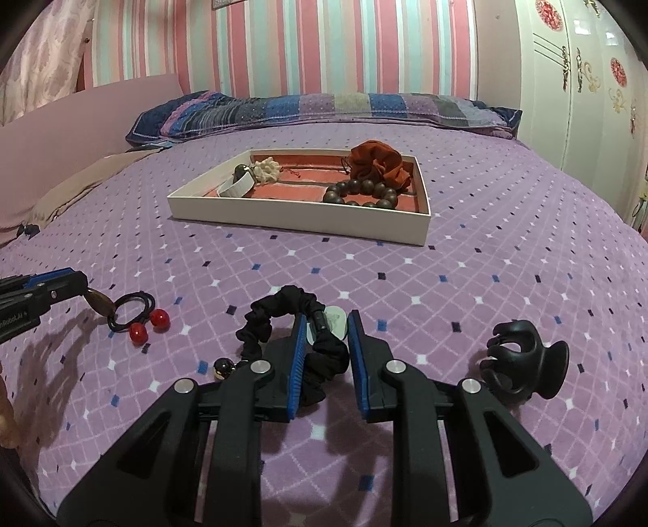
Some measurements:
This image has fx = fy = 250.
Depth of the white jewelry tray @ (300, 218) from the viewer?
9.9 inches
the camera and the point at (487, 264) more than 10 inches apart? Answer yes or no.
no
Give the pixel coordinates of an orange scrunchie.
(377, 162)
